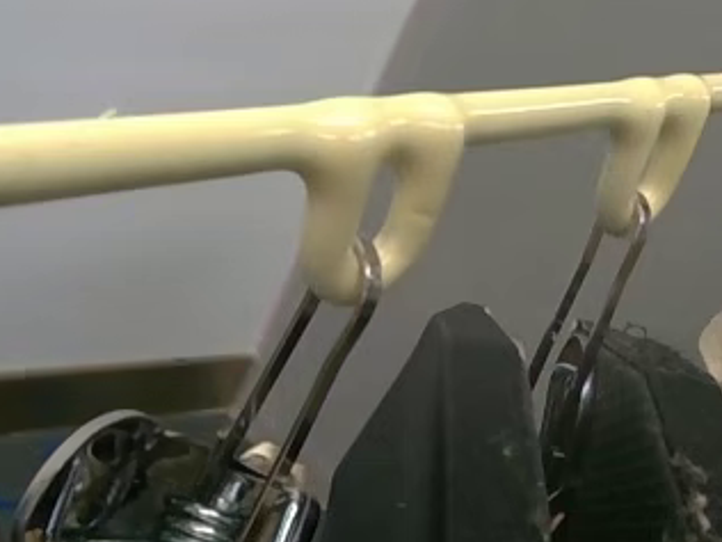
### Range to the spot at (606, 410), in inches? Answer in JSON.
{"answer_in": 3}

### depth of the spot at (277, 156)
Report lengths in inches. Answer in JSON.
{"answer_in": 3}

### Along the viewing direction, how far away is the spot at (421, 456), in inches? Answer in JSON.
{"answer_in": 3}

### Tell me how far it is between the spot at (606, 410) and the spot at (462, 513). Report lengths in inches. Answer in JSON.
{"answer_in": 1}

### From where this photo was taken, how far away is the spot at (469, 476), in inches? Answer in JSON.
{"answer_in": 3}

